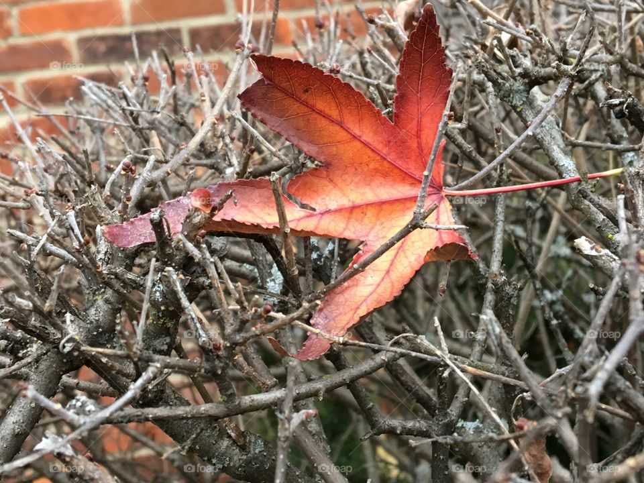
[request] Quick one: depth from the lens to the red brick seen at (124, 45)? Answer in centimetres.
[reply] 197.1 centimetres
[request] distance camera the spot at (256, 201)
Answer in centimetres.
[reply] 87.7 centimetres
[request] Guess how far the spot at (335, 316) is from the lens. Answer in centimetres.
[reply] 85.1 centimetres
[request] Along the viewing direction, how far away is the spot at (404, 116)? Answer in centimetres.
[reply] 90.9 centimetres
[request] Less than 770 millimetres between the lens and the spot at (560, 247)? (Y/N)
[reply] N
